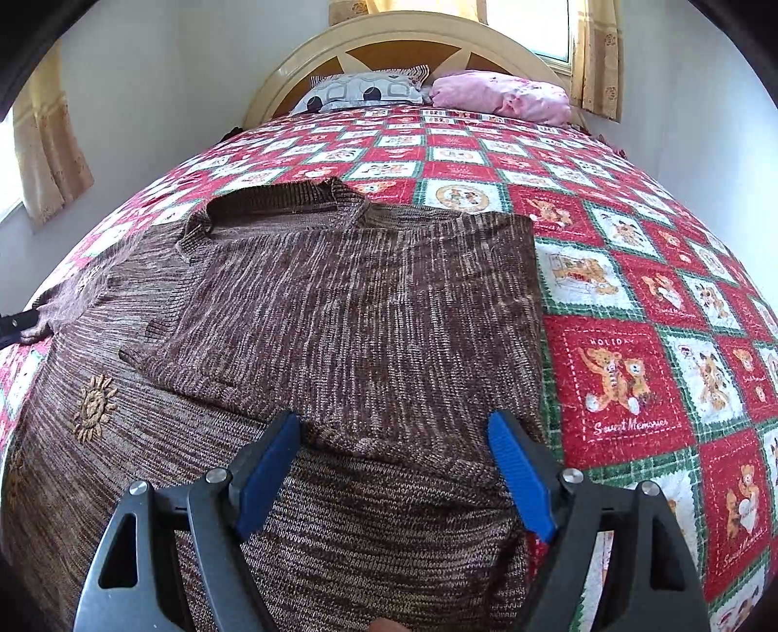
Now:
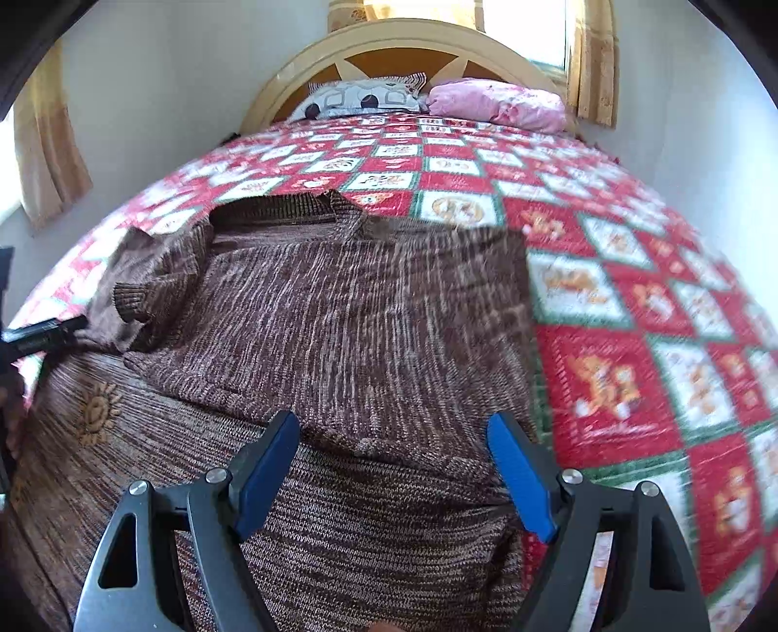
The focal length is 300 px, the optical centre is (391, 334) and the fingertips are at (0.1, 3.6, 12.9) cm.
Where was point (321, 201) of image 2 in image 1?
[322, 189]
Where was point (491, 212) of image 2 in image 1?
[496, 200]
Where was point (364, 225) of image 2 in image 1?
[366, 213]
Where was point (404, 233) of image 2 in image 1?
[407, 220]
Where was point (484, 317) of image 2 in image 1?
[491, 308]
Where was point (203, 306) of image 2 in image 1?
[200, 297]
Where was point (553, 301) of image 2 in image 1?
[561, 291]
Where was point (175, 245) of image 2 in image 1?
[173, 237]
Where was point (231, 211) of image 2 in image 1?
[230, 201]
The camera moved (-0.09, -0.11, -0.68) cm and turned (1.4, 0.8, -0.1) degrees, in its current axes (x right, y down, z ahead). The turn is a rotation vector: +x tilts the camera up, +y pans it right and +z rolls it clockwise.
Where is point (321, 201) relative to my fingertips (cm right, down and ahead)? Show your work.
In image 1: (322, 189)
Lens distortion: too large to triangulate
Depth: about 24.6 cm
Right of the camera: about -6.3 cm
Down from the camera: about -12.1 cm
From the fingertips = (right, down, depth) - fingertips = (-6.3, -12.1, 24.6) - (0.1, 3.6, 12.9) = (-6.4, -15.7, 11.7) cm
Between the fingers? no
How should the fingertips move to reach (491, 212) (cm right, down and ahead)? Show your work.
In image 1: (496, 200)
Lens distortion: too large to triangulate
Depth: about 26.7 cm
Right of the camera: about 9.9 cm
Down from the camera: about -12.1 cm
From the fingertips = (right, down, depth) - fingertips = (9.9, -12.1, 26.7) - (0.1, 3.6, 12.9) = (9.8, -15.7, 13.8) cm
Between the fingers? no
